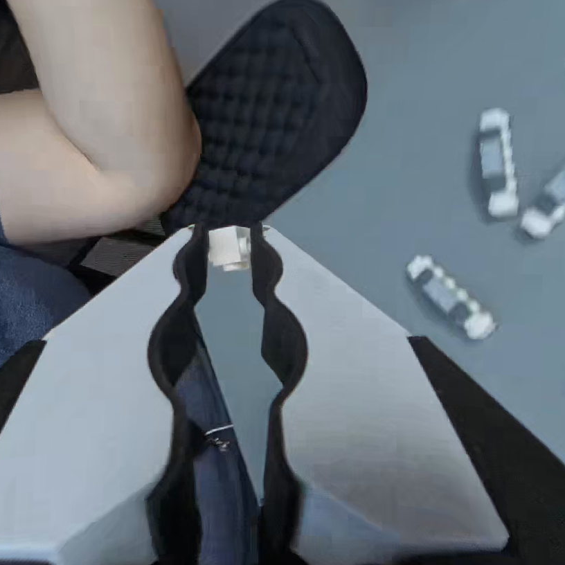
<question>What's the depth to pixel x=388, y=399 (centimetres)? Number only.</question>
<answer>8.5</answer>
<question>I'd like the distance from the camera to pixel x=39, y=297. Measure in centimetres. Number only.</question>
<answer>38.1</answer>
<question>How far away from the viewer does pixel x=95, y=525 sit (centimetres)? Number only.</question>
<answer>6.4</answer>
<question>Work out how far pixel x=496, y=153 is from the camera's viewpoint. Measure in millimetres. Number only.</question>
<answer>257</answer>
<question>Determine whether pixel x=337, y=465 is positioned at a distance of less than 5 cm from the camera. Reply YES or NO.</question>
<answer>NO</answer>
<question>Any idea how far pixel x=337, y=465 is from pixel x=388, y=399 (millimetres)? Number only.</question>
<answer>15</answer>
